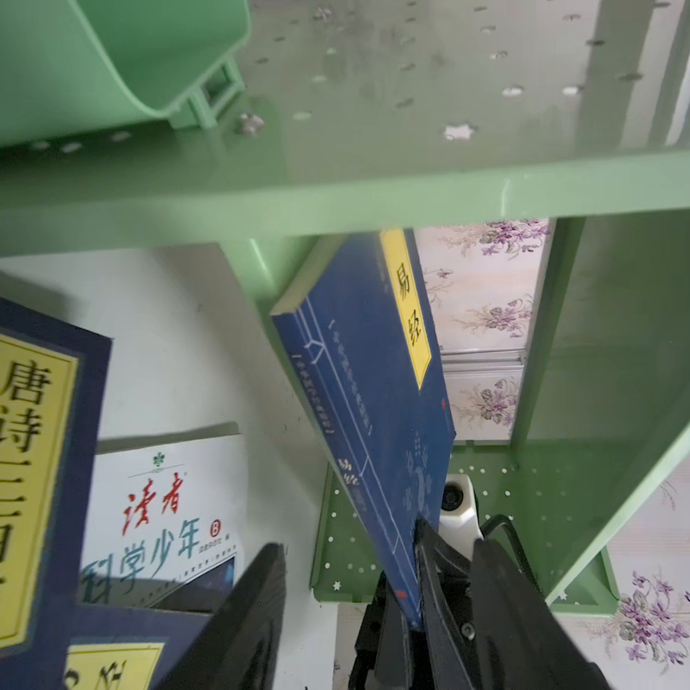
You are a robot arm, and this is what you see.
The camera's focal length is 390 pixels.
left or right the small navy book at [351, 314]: left
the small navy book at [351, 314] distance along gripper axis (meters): 0.071
